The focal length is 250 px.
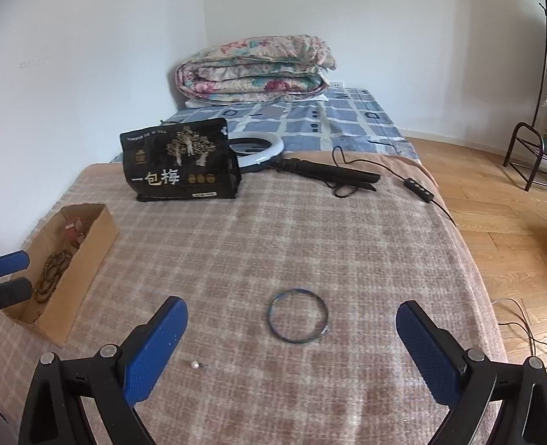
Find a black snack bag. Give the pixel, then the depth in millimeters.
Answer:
[180, 165], 442 millimeters

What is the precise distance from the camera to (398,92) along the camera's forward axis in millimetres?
1324

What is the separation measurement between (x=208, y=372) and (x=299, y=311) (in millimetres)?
124

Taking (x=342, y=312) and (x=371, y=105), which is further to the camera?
(x=371, y=105)

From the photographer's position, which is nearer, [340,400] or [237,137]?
[340,400]

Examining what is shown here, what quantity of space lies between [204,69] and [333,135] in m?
0.73

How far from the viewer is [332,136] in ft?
2.37

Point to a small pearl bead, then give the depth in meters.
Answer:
(195,365), 0.232 meters

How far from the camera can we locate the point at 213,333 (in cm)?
26.3

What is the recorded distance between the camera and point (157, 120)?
3.331ft

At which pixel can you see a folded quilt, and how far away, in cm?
[255,68], 99.1 cm

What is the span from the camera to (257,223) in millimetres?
404

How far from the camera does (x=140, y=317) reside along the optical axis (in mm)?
279

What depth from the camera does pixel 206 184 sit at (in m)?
0.44

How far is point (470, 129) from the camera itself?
1.32 m

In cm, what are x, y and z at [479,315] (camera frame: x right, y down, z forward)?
(26.0, 11.9, 22.4)

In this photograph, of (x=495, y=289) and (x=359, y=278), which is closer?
(x=359, y=278)

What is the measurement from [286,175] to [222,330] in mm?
341

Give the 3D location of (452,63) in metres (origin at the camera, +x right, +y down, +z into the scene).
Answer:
(1.131, -1.040, 1.075)

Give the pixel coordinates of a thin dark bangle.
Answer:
(298,316)

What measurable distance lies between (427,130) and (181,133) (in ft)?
5.50
